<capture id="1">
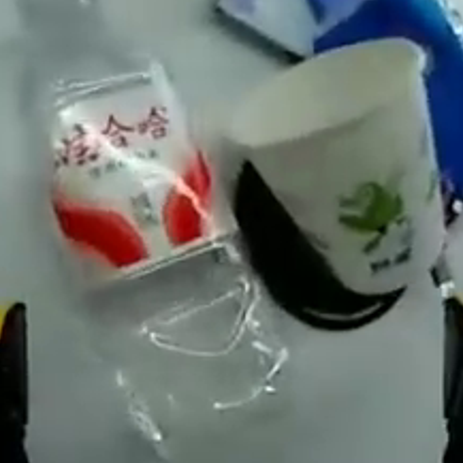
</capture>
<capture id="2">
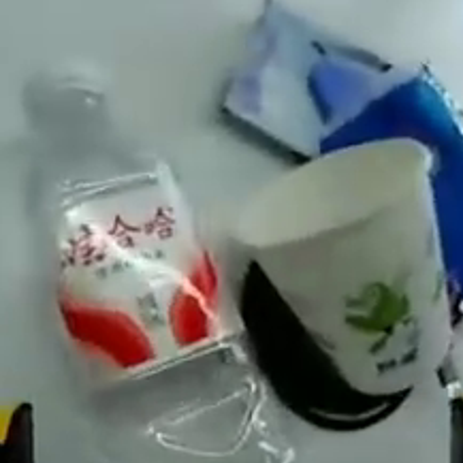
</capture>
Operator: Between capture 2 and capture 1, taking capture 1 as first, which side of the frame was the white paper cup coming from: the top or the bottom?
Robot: The top
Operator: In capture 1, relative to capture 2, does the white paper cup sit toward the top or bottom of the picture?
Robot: Top
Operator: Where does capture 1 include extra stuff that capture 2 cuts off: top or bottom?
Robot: Bottom
